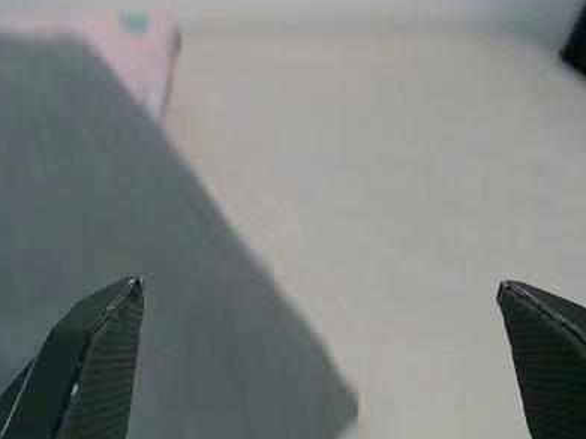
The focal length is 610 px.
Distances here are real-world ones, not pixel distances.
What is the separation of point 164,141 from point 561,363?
34.6cm

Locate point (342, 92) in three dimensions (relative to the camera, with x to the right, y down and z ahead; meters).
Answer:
(0.071, -0.189, 0.891)

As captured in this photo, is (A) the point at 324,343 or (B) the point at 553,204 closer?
(A) the point at 324,343

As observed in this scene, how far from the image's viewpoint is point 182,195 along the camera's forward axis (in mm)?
371

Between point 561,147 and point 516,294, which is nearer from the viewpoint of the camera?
point 516,294

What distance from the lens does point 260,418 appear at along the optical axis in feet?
1.096

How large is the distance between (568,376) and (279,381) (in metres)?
0.283

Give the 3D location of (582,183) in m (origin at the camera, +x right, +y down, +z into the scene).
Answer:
(0.390, -0.049, 0.825)

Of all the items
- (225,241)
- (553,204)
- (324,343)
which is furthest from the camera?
(553,204)

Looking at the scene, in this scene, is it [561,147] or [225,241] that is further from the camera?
[561,147]

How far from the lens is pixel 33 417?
0.230ft

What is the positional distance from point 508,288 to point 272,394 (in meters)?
0.258

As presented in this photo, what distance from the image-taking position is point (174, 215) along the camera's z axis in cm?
35.5

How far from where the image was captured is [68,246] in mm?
298

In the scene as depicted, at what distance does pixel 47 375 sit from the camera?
0.076 m

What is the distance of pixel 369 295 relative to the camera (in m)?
0.596

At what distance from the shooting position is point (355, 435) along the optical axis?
472 millimetres

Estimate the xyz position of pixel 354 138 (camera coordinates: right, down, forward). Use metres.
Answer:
(0.080, -0.109, 0.808)

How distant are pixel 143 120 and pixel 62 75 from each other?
0.188 ft

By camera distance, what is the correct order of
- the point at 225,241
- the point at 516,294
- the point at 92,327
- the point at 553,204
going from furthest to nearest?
the point at 553,204, the point at 225,241, the point at 516,294, the point at 92,327

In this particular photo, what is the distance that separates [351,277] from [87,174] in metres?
0.342

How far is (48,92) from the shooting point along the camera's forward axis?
1.154ft
